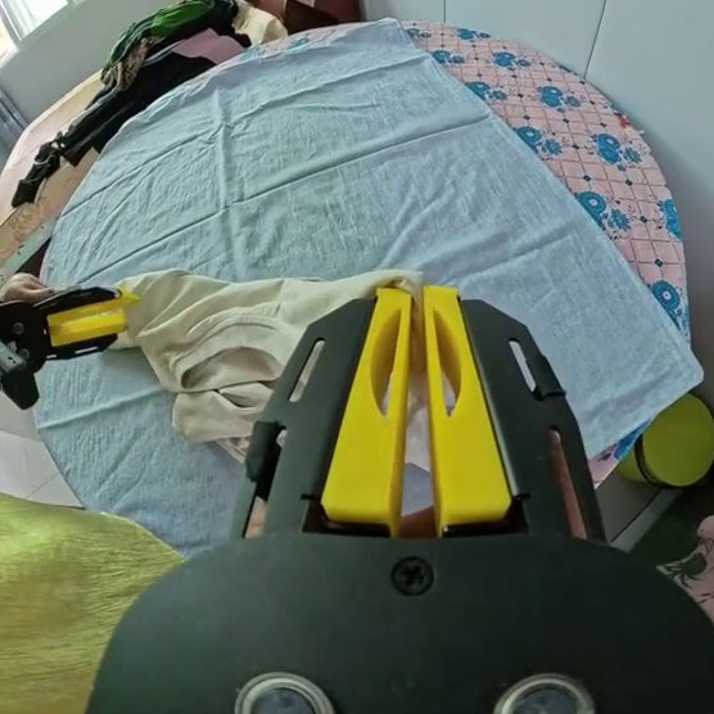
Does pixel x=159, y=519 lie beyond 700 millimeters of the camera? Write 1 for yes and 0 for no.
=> 0
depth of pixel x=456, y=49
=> Roughly 746 millimeters
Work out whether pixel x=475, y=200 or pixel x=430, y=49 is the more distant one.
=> Pixel x=430, y=49
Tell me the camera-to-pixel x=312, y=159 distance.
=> Roughly 668 millimeters
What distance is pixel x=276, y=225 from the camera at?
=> Roughly 626 millimeters
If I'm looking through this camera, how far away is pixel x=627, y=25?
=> Roughly 424 millimeters
